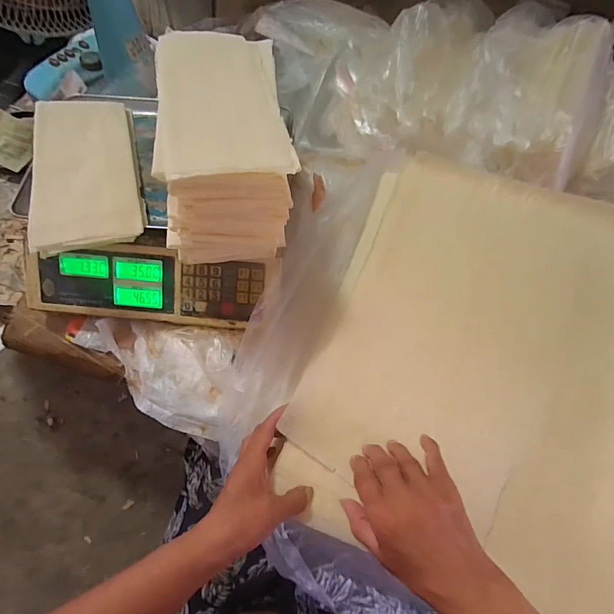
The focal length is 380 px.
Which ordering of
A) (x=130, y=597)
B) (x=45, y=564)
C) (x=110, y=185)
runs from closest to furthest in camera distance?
(x=130, y=597), (x=110, y=185), (x=45, y=564)

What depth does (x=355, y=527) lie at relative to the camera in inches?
13.50

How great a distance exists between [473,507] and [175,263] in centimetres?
42.5

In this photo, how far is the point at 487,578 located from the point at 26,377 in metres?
1.038

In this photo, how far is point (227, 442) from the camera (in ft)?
1.455

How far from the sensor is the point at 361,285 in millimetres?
485

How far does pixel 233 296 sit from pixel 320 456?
0.220 meters

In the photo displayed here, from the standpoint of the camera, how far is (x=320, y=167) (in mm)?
639

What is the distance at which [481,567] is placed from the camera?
0.284m

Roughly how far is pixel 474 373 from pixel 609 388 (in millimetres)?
138

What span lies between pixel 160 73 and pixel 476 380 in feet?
1.586

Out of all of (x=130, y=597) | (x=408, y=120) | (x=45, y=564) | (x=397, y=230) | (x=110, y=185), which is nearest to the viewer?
(x=130, y=597)

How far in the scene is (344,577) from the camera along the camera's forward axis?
0.424 metres

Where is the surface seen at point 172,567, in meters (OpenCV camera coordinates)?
(-0.109, 0.211, 0.296)

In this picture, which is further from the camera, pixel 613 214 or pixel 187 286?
pixel 613 214

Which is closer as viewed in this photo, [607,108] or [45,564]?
[607,108]

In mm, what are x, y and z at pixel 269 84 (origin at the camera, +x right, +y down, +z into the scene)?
(-43, -243, 421)

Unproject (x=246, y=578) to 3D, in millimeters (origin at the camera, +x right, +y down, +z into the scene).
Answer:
(-74, 324, 444)

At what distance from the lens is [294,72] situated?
2.521 ft

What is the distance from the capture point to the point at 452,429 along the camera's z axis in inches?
16.69

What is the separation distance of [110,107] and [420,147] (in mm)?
476

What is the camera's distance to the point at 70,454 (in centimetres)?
84.1

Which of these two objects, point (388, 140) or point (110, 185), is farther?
point (388, 140)
